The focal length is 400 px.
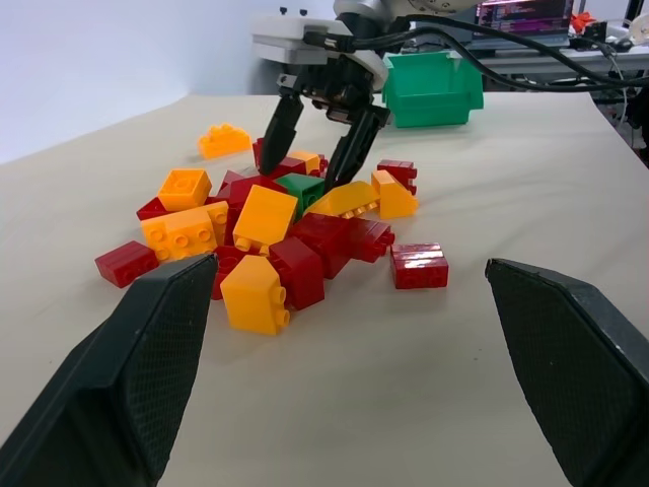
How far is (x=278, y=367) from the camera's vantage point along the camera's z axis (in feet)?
0.646

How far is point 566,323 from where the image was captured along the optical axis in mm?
71

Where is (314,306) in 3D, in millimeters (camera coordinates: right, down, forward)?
(-5, 36, 235)

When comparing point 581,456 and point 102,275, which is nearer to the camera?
point 581,456

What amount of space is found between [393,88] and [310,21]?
0.274m

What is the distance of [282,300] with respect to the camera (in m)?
0.211

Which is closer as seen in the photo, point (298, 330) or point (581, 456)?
point (581, 456)

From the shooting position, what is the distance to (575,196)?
0.328m

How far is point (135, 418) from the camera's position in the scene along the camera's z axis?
2.38 inches

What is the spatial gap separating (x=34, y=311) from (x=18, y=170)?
361 mm

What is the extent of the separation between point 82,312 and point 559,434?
0.844ft

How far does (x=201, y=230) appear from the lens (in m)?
0.260

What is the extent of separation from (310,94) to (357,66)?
0.137 ft

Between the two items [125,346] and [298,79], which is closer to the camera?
[125,346]

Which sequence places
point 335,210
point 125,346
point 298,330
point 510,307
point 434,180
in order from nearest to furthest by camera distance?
1. point 125,346
2. point 510,307
3. point 298,330
4. point 335,210
5. point 434,180

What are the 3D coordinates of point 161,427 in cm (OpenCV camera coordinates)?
(-2.8, 3.2, 6.9)

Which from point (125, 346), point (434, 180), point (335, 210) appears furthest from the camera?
point (434, 180)

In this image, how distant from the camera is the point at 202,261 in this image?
9.3 centimetres

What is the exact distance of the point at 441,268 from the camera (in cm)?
23.6

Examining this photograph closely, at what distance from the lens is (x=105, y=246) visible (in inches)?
12.36

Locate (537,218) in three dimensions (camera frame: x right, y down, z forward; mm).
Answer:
(163, -20, 301)

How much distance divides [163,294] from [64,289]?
245 mm

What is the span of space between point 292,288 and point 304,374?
4.9cm
